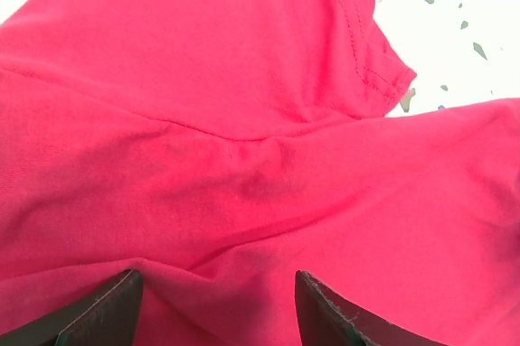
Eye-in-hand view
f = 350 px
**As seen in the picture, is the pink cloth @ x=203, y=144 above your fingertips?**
yes

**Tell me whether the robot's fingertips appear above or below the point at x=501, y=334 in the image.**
above

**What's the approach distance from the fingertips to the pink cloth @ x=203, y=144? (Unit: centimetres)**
approx. 5 cm

